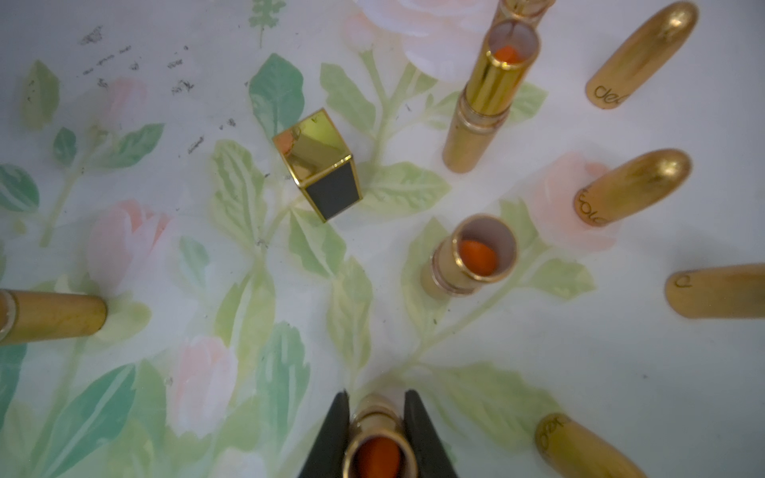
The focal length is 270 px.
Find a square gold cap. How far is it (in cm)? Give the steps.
Location: (314, 151)
Endpoints: (295, 181), (349, 149)
Size in pixels = √((349 - 295)² + (181 - 149)²) = 63 px
Physical size ≈ 2.2 cm
Distance from the camera = focal length × physical size / size in pixels = 270 × 2.2 / 63 = 9.4 cm
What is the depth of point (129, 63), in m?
0.153
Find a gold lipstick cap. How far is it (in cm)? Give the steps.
Location: (660, 37)
Endpoints: (628, 37), (658, 69)
Size in pixels = √((658 - 628)² + (69 - 37)²) = 44 px
Physical size ≈ 1.8 cm
Distance from the camera = focal length × physical size / size in pixels = 270 × 1.8 / 44 = 11.0 cm
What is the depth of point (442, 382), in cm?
11.4
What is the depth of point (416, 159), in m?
0.134
